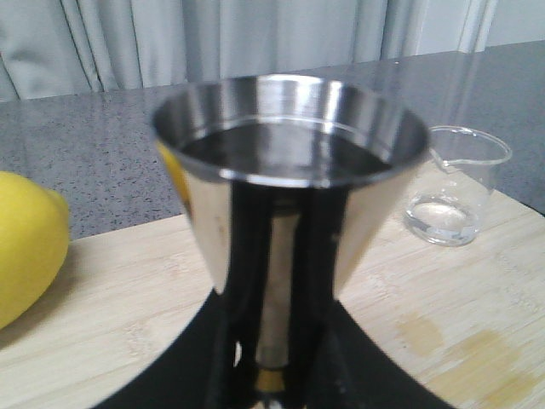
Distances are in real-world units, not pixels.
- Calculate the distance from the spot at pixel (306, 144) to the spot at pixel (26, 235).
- ~13.6 cm
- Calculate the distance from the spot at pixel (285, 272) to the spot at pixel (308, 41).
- ~64.5 cm
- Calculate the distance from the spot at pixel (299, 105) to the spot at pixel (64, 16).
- ~46.7 cm
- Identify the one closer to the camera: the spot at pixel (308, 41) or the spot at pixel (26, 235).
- the spot at pixel (26, 235)
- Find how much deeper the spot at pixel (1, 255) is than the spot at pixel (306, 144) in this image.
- ~7.0 cm
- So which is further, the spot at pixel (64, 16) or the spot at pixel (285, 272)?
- the spot at pixel (64, 16)
